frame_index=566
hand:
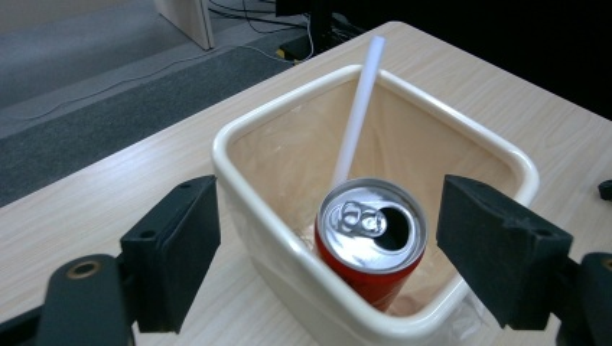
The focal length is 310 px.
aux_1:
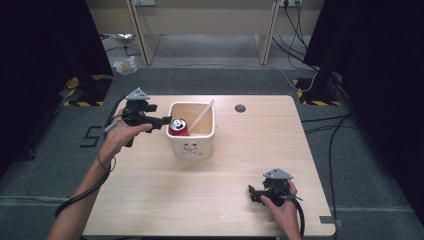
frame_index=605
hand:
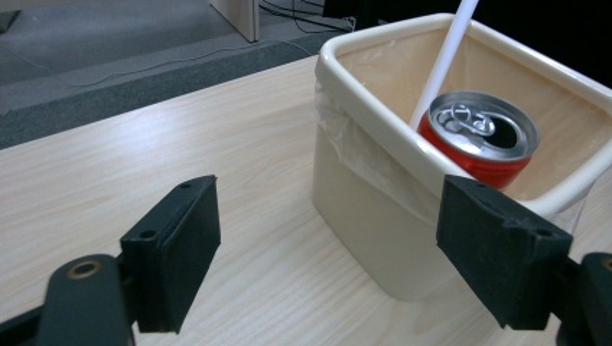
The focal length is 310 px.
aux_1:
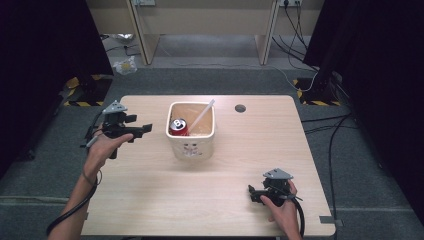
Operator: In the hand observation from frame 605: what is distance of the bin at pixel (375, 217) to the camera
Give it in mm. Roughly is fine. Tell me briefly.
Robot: Depth: 216 millimeters.
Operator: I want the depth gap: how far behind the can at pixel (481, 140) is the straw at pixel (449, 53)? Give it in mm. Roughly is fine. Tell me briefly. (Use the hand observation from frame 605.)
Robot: Depth difference is 83 millimeters.
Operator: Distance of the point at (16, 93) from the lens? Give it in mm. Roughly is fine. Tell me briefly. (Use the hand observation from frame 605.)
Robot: It's roughly 1312 millimeters from the lens.
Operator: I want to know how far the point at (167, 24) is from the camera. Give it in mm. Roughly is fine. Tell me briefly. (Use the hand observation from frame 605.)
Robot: 1775 millimeters from the camera.
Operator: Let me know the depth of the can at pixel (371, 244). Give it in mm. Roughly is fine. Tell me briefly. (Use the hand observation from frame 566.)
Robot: The can at pixel (371, 244) sits about 152 millimeters away.
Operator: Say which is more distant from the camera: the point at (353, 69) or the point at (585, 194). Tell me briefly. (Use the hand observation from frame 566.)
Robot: The point at (585, 194), it's more distant.
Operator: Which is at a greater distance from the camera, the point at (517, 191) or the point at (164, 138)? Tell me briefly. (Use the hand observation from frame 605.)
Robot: Looks like the point at (164, 138).
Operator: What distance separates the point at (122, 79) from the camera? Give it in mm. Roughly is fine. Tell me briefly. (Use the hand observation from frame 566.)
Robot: 1500 millimeters.
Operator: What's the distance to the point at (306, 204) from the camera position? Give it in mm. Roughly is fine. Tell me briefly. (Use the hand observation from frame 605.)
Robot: Depth: 306 millimeters.
